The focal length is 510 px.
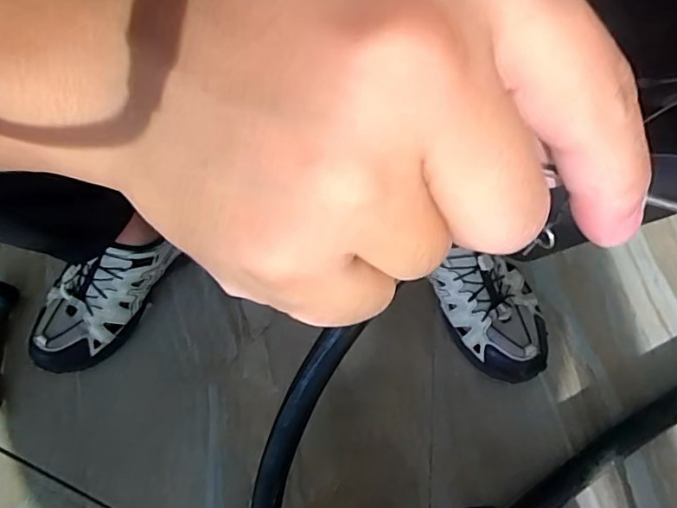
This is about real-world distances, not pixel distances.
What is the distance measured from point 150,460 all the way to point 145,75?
0.58m

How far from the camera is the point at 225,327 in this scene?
641 millimetres

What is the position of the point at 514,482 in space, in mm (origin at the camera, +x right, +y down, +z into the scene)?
(191, 249, 555)

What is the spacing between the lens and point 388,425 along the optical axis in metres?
0.59

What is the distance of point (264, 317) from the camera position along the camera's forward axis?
0.65 m

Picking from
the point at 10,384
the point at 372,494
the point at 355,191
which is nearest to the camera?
the point at 355,191

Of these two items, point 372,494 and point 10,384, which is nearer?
point 372,494

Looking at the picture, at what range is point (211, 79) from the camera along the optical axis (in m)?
0.09

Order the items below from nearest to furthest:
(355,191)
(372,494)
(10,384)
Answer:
(355,191), (372,494), (10,384)

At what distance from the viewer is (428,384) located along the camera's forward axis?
1.986ft

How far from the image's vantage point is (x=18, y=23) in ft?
0.34

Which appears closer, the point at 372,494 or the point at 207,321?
the point at 372,494

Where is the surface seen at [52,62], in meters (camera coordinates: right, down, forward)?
(-0.058, -0.038, 0.104)

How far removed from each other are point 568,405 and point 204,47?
2.039 ft

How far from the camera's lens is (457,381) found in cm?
61.1

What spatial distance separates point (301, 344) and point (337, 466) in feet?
0.49

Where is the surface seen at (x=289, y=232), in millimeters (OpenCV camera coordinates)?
(-9, -4, 91)

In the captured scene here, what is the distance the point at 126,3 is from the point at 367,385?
0.55 meters

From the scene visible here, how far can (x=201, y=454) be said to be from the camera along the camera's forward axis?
58.1 cm

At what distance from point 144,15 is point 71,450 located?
0.63 metres

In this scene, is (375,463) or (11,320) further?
(11,320)

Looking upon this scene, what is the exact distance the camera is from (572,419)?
0.59 m

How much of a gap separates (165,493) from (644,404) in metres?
0.55
